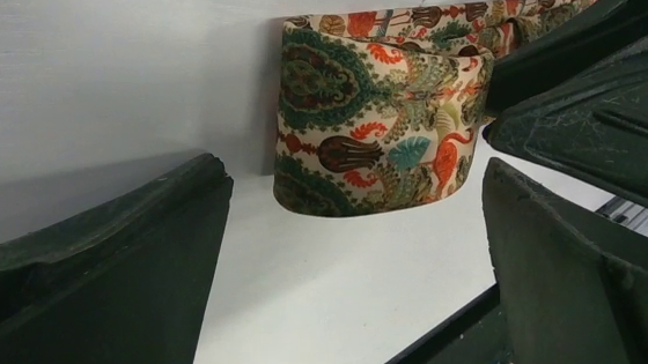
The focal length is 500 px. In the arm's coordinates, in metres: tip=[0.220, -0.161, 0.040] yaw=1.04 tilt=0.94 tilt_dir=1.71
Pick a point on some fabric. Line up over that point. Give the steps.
Fabric: at (384, 68)
Where the gripper would land: (348, 162)
Offset right in the picture ≈ 0.011 m
Offset up in the picture ≈ 0.027 m
Picture right, in the arm's axes = (cos(yaw), sin(yaw)) = (cos(1.04), sin(1.04)) = (0.506, 0.862)
Picture up, in the arm's axes = (-sin(yaw), cos(yaw)) = (-0.862, 0.506)
Move = offset right · picture right + offset up · picture up = 0.011 · (0.506, 0.862) + 0.027 · (-0.862, 0.506) = (-0.018, 0.023) m
New position = tip + move = (0.220, -0.161) + (-0.018, 0.023) = (0.202, -0.138) m
Distance to move = √((-0.018)² + 0.023²) = 0.029 m
Already lined up (within 0.02 m)? 0.029 ≥ 0.02, so no
